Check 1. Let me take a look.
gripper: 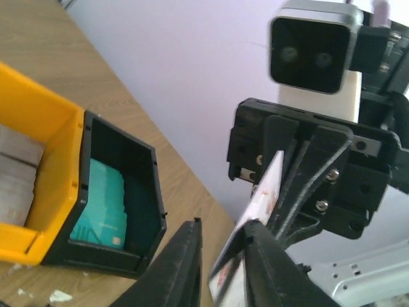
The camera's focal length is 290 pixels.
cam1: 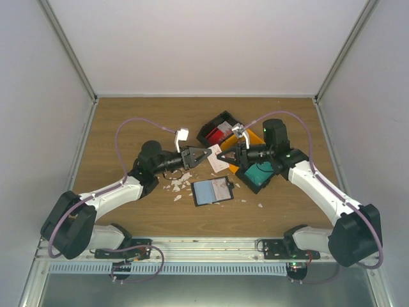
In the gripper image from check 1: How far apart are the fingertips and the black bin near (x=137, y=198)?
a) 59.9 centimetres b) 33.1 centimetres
b)
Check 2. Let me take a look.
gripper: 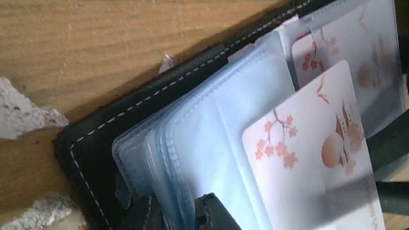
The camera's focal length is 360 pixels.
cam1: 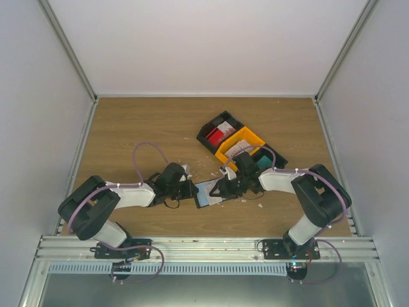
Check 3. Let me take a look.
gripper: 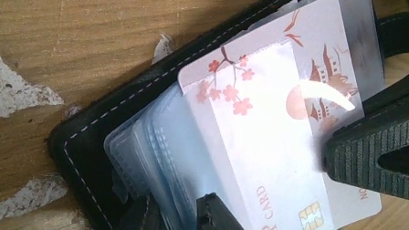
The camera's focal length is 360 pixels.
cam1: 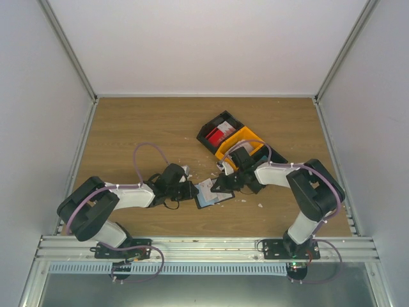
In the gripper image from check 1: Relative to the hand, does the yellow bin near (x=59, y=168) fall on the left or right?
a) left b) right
a)
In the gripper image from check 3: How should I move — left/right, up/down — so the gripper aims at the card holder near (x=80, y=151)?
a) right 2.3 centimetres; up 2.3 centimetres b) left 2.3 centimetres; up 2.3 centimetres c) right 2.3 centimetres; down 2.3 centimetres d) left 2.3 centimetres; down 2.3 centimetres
b)
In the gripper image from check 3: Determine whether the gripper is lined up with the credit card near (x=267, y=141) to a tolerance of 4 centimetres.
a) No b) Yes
b)
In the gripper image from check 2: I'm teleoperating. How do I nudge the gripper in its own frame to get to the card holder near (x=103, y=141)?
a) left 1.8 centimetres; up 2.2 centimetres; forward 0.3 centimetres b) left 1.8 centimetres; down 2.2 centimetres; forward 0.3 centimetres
a)
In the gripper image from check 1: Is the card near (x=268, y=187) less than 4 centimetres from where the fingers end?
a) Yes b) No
a)
